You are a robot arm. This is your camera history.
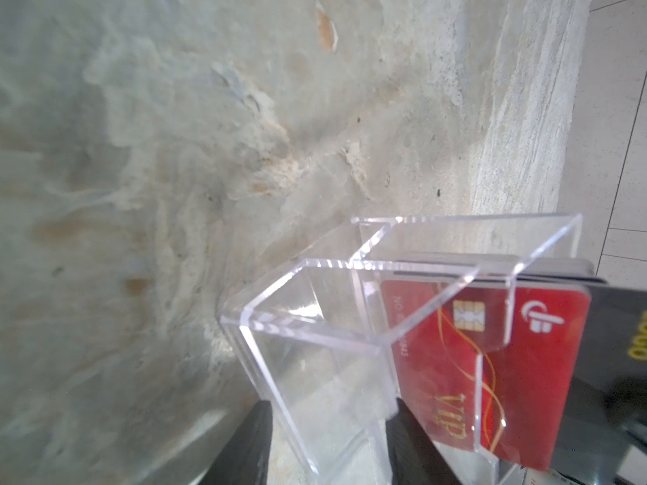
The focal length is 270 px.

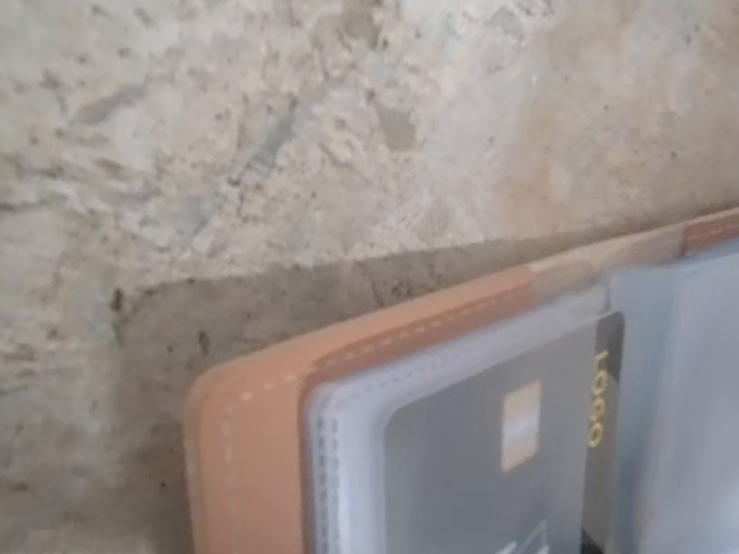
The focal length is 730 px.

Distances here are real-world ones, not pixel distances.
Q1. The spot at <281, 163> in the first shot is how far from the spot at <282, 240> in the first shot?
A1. The spot at <281, 163> in the first shot lies at a distance from the spot at <282, 240> in the first shot of about 22 millimeters.

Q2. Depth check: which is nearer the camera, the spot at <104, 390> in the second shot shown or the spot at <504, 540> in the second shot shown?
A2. In the comparison between the spot at <104, 390> in the second shot shown and the spot at <504, 540> in the second shot shown, the closer to the camera is the spot at <104, 390> in the second shot shown.

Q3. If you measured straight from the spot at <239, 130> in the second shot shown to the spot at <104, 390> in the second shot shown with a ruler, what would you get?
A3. The spot at <104, 390> in the second shot shown lies at a distance from the spot at <239, 130> in the second shot shown of about 29 millimeters.

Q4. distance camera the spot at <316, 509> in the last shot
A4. The distance from the camera to the spot at <316, 509> in the last shot is 80 millimeters.

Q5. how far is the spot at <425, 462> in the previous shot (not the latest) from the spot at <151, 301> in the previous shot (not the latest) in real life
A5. A straight line from the spot at <151, 301> in the previous shot (not the latest) to the spot at <425, 462> in the previous shot (not the latest) would be 75 millimeters long.

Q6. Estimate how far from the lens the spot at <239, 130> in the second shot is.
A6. From the lens, the spot at <239, 130> in the second shot is about 77 millimeters away.

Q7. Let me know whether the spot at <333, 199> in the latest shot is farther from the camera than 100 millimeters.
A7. No.

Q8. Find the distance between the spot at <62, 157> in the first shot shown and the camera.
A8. Measured from the camera, the spot at <62, 157> in the first shot shown is 53 millimeters away.

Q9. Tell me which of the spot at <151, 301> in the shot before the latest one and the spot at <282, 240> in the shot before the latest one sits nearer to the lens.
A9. Depth-wise, of the spot at <151, 301> in the shot before the latest one and the spot at <282, 240> in the shot before the latest one, the nearer is the spot at <151, 301> in the shot before the latest one.

